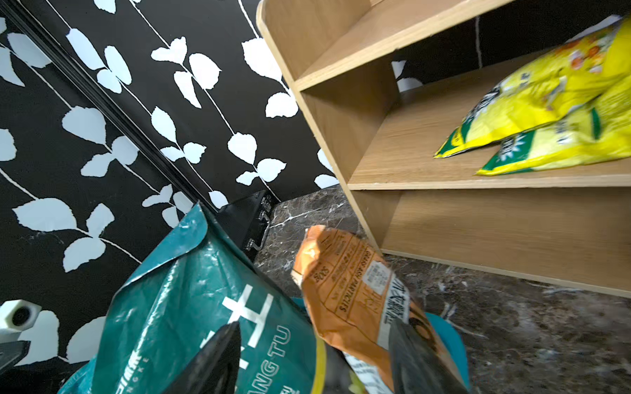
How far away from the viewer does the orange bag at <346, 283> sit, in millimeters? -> 180 millimeters.
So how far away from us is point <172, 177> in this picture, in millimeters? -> 811 millimeters.
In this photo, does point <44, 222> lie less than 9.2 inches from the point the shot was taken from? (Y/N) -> N.
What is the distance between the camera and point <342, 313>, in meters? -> 0.161 meters.
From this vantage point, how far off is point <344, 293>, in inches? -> 6.8 inches.
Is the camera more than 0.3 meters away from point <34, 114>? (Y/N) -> Y.
